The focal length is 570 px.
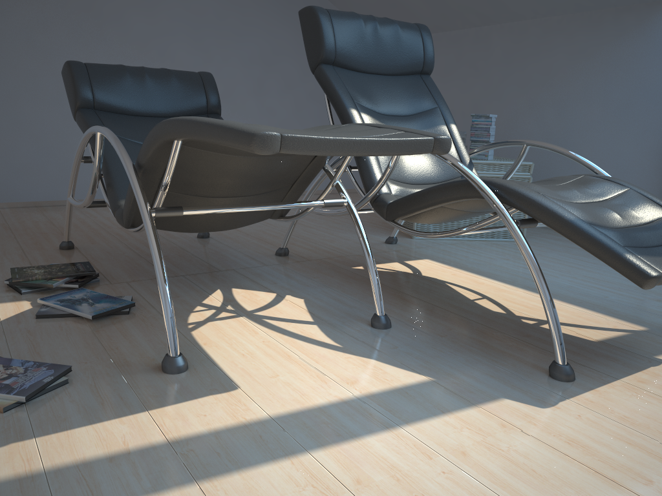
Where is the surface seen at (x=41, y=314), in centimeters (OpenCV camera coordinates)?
(-102, 23, 202)

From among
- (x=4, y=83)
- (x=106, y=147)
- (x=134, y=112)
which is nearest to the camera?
(x=106, y=147)

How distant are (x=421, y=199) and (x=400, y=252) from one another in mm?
1111

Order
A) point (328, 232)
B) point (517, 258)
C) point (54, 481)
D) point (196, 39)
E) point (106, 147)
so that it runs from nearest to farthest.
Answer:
point (54, 481) < point (106, 147) < point (517, 258) < point (328, 232) < point (196, 39)

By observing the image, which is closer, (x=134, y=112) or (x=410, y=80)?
(x=134, y=112)

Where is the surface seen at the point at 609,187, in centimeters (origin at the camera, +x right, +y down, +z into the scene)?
(104, -22, 213)

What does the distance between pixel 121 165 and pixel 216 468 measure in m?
1.58

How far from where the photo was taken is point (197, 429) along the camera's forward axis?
52.9 inches

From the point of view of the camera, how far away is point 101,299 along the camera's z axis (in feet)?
7.05

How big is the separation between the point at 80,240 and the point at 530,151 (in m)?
3.19

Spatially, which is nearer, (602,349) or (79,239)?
(602,349)

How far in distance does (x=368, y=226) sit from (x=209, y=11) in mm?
2315

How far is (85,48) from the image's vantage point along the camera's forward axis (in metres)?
4.28

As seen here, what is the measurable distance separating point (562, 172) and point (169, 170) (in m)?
3.23

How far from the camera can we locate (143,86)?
2.84 metres

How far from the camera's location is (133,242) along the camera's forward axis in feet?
10.7

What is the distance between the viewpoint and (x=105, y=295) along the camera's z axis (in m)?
2.21

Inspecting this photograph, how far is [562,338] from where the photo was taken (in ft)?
5.58

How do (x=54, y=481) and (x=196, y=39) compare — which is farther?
(x=196, y=39)

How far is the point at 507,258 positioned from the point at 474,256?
183mm

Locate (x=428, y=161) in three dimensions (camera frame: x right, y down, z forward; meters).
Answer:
(0.47, -0.41, 2.75)

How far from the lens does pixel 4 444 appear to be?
1.25m

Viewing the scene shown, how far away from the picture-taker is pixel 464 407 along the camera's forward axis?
150 cm
